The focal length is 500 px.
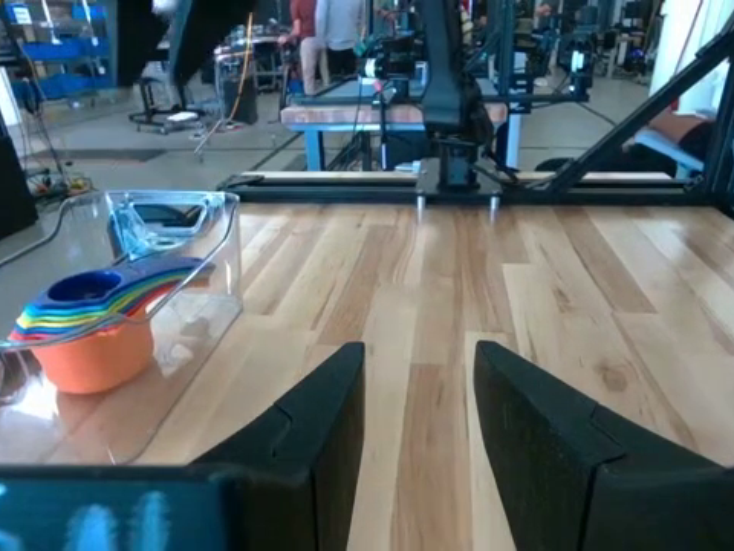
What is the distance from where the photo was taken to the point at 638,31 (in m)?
4.464

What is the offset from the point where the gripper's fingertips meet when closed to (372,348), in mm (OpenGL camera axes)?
(-9, -41, -309)

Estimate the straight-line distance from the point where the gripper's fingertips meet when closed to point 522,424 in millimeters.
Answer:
33

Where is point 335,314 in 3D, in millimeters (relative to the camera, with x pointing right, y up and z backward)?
(-29, -37, -471)

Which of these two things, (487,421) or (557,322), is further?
(557,322)

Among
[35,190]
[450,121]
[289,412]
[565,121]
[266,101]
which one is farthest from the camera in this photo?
[266,101]

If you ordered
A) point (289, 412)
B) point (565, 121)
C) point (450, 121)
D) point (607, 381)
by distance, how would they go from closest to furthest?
point (289, 412)
point (607, 381)
point (450, 121)
point (565, 121)

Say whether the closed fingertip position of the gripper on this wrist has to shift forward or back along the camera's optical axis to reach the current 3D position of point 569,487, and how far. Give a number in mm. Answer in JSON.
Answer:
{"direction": "back", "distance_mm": 45}

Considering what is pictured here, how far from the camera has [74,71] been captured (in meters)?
4.206

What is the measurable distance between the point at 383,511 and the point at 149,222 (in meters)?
0.379

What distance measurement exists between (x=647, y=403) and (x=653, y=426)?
0.023 m

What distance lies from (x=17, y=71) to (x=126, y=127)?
1609 millimetres

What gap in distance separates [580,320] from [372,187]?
16.71 inches

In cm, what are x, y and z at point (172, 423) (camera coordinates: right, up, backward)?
(-13.6, -10.3, -34.7)

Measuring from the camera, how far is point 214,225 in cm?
48.7

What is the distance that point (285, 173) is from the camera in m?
0.874

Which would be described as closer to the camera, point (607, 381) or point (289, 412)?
point (289, 412)

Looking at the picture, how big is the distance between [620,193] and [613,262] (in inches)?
8.48

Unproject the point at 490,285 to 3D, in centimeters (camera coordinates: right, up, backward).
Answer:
(12.7, -1.0, -50.9)

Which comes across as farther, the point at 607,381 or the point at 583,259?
the point at 583,259

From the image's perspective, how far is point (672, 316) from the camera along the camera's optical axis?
441mm

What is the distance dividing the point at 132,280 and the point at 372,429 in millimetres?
213

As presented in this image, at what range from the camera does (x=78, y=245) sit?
0.500 m

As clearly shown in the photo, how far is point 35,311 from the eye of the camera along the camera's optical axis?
345 millimetres

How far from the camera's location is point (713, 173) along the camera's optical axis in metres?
0.674

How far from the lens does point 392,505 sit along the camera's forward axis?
0.278 meters

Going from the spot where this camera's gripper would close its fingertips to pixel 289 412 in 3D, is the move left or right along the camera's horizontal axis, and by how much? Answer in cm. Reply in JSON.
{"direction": "left", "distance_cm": 2.4}
